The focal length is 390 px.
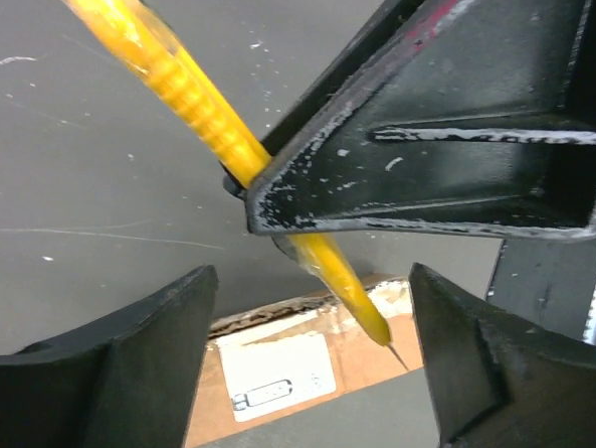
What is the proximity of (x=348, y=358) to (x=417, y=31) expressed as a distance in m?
0.263

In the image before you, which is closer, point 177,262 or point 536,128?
point 536,128

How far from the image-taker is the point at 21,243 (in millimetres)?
345

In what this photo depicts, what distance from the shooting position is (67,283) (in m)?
0.347

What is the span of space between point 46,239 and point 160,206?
100 millimetres

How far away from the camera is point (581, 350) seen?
6.9cm

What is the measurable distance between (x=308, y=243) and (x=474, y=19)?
0.210 ft

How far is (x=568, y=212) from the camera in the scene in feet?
0.300

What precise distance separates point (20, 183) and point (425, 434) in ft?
1.447

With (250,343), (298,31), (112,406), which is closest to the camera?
(112,406)

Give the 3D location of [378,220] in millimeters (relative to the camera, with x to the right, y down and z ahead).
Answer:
(19, -1, 94)

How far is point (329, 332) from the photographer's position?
0.975ft

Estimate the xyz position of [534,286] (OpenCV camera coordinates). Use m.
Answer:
(0.248, 0.065, 0.401)

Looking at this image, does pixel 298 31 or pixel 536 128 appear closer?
pixel 536 128

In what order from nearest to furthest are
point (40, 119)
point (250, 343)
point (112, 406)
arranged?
point (112, 406), point (250, 343), point (40, 119)

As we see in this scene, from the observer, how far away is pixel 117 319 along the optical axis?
0.310ft

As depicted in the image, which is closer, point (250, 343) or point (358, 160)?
point (358, 160)

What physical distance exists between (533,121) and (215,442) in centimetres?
36.6

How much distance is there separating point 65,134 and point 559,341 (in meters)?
0.399

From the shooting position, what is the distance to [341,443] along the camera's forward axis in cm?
36.5

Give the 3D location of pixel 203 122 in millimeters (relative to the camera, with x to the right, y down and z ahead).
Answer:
(-20, -22, 84)

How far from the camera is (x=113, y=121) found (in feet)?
1.195

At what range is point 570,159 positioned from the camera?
88 millimetres
